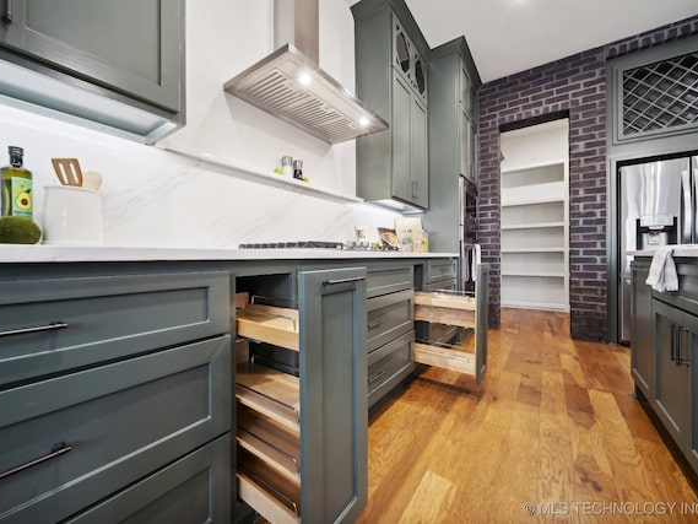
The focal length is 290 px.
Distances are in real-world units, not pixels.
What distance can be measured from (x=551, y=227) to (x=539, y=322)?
70.3 inches

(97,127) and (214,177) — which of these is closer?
(97,127)

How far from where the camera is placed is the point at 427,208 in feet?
9.78

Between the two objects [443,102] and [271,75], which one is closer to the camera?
[271,75]

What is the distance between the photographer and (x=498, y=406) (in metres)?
1.70

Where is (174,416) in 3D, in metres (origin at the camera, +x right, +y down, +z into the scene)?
(-0.43, 0.38, 0.73)

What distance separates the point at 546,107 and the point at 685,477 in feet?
11.5

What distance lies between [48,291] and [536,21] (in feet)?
12.8

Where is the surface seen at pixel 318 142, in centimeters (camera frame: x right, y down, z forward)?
(-22, -85, 211)

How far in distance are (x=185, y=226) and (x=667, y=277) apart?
205cm

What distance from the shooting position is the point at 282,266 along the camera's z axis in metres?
1.06

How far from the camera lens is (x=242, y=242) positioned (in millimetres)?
1566

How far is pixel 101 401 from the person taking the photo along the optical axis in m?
0.63

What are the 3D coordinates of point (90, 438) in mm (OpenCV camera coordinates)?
(-526, 360, 608)

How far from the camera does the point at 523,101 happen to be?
3.44 m

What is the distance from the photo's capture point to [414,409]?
169 cm

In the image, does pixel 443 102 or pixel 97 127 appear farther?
pixel 443 102

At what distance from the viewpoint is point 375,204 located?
104 inches

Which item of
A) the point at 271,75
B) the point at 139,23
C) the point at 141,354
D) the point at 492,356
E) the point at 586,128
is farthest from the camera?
the point at 586,128

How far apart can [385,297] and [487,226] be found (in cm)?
263

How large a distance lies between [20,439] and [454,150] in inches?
125

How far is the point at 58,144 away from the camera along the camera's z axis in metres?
0.99

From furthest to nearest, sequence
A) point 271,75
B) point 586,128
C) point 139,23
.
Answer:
point 586,128, point 271,75, point 139,23
